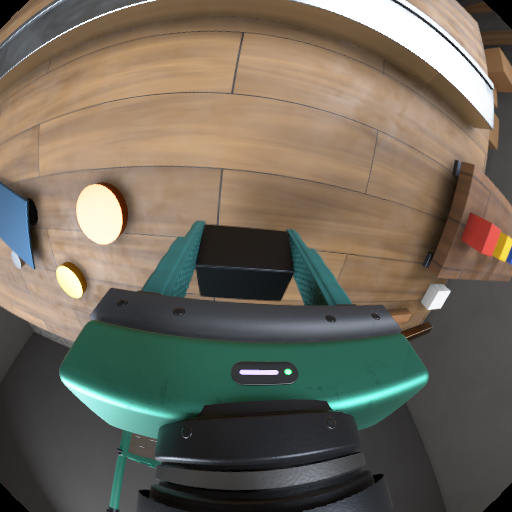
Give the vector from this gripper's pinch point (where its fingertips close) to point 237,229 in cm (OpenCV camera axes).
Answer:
(-0.6, -0.4, -2.0)

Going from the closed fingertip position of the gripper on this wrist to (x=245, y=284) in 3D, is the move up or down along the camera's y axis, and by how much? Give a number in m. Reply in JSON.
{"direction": "down", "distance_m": 0.045}

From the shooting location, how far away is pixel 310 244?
0.269 meters

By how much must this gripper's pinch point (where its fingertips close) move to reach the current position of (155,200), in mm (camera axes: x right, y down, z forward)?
(-113, -48, 20)

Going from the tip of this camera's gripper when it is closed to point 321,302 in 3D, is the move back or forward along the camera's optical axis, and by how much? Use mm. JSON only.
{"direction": "back", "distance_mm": 96}

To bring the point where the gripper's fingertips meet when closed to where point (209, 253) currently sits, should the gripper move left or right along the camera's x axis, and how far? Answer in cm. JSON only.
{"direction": "left", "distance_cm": 2.7}

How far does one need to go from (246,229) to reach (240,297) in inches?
2.52

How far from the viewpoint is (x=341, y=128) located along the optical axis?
199mm

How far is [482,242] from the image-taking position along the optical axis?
0.172 metres

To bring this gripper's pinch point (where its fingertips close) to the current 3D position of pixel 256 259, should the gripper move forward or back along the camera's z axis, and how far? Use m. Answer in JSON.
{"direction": "back", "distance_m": 0.041}

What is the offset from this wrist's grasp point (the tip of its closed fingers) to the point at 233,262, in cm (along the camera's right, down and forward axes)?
(-0.7, 2.6, -4.6)

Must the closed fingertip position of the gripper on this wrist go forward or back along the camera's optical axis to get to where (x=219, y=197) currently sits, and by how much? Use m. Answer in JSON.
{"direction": "forward", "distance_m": 0.026}

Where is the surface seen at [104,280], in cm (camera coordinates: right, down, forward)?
(-25.1, 4.1, 27.6)

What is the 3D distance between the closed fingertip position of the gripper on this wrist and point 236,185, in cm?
6.5

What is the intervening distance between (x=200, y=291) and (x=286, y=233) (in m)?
0.097

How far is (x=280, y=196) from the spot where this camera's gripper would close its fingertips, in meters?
0.070

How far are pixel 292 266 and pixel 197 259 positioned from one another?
0.252ft

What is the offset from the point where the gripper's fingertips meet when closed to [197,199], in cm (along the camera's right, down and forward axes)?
(-5.9, -4.6, 2.5)

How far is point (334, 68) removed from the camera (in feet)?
0.526

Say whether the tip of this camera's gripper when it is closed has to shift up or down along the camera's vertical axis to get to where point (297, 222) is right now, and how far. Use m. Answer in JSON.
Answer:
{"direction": "up", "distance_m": 0.021}
